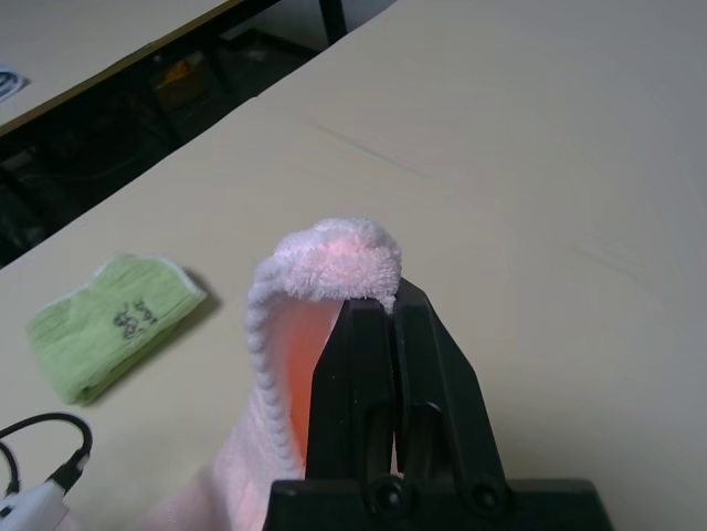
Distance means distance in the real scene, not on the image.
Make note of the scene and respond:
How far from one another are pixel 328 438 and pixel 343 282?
0.162ft

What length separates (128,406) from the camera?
0.371 m

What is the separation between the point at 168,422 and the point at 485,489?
1.151 ft

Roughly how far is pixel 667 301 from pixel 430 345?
1.105 ft

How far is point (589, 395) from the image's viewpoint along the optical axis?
1.005ft

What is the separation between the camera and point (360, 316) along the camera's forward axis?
10.5 centimetres

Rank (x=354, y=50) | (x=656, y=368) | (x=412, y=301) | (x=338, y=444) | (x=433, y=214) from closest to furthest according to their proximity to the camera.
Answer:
(x=338, y=444)
(x=412, y=301)
(x=656, y=368)
(x=433, y=214)
(x=354, y=50)

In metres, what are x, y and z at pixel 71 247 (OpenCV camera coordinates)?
(-0.328, -0.021, 0.511)

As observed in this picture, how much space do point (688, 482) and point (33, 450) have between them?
0.488 meters

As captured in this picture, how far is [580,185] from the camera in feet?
1.382

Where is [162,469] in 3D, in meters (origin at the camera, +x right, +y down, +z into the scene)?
(-0.143, 0.158, 0.333)

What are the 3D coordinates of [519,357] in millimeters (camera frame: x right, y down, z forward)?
(132, 71, 332)

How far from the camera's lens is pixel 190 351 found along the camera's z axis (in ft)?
1.292

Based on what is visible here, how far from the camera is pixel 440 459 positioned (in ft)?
0.261

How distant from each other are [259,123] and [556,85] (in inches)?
15.00

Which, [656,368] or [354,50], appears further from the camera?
[354,50]

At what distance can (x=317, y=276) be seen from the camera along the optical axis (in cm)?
12.3

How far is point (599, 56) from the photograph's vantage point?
54.4 cm

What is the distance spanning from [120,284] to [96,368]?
79 millimetres

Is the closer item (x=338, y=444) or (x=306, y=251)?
(x=338, y=444)

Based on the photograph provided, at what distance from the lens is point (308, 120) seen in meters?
0.572

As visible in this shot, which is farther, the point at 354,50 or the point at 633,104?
the point at 354,50

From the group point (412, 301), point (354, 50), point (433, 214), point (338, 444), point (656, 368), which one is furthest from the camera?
point (354, 50)
